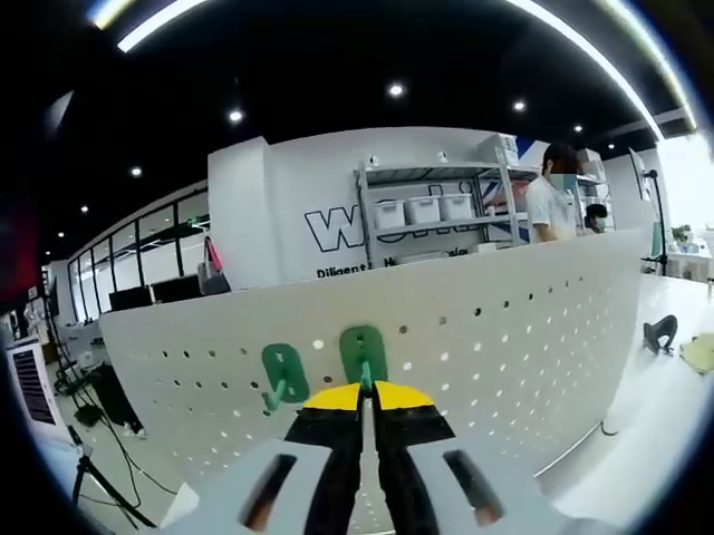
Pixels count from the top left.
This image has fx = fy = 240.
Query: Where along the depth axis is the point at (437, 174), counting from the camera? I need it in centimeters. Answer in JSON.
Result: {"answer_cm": 224.7}
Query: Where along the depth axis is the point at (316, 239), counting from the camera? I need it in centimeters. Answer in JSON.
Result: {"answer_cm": 250.4}
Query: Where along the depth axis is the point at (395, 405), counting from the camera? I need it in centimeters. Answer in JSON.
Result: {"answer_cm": 8.5}
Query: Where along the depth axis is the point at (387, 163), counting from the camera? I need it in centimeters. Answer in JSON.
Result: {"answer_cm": 249.3}
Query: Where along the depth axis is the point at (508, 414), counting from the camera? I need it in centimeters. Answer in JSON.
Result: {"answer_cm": 15.7}
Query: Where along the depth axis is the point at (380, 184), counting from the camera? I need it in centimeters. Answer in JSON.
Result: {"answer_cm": 238.4}
